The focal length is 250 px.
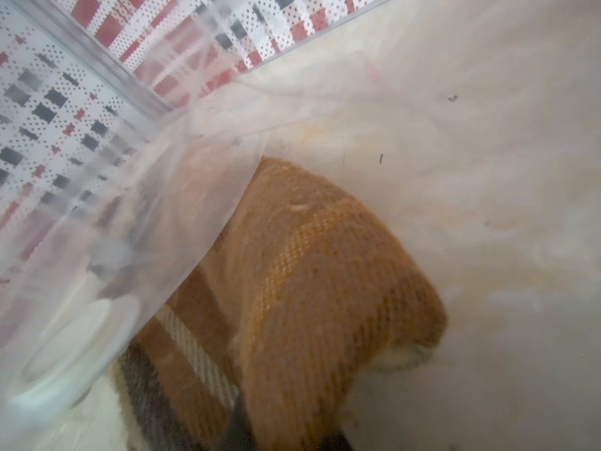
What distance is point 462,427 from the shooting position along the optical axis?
9.0 centimetres

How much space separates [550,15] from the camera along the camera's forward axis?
144 mm

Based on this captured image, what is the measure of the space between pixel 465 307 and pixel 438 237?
2.9 cm

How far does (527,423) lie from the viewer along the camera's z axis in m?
0.084

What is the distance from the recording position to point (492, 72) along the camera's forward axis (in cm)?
14.6

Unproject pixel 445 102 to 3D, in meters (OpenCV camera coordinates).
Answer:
(0.082, -0.066, 0.152)

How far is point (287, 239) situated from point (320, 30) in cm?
32.1

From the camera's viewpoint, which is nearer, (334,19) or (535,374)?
(535,374)

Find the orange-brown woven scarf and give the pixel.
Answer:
[325, 273]

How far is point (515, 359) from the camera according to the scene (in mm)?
91

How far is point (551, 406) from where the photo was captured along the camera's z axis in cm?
8.3

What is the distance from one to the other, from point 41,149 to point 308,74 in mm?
430

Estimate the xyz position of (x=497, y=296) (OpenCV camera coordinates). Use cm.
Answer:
(7.2, 2.5, 10.1)

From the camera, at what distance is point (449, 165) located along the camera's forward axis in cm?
13.2

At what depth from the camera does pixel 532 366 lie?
0.089 m

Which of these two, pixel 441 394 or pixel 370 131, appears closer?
pixel 441 394

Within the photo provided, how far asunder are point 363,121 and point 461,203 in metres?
0.085
